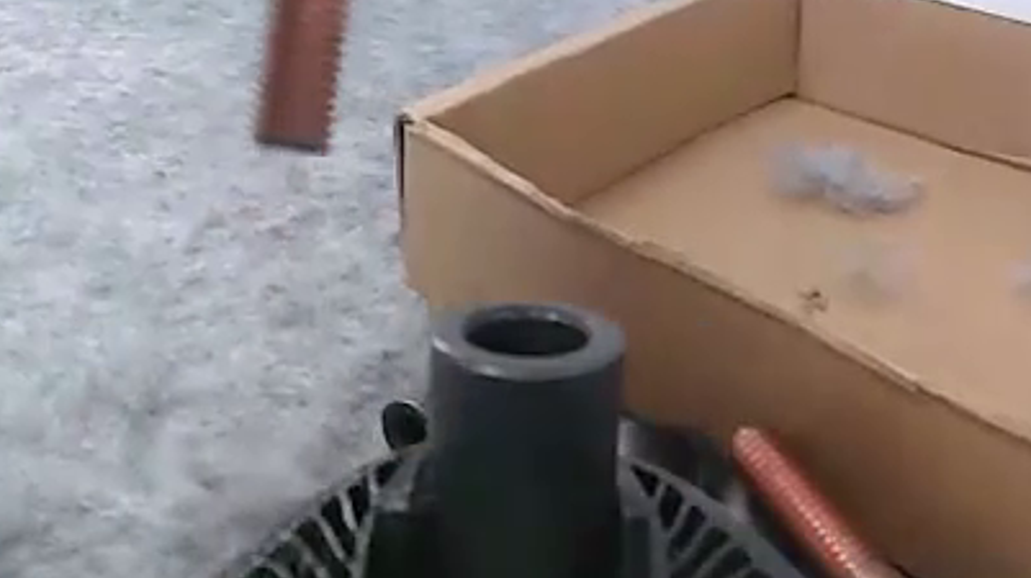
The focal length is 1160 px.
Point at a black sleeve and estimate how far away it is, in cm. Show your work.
Location: (520, 394)
Endpoints: (412, 502), (618, 502)
Size in the image = 618 - 412 = 206 px
Actual size ~ 2.0 cm
Depth = focal length * actual size / size in the image = 1160 * 2.0 / 206 = 11.3 cm
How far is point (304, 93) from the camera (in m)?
0.124
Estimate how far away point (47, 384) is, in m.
0.227
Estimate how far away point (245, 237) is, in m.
0.268
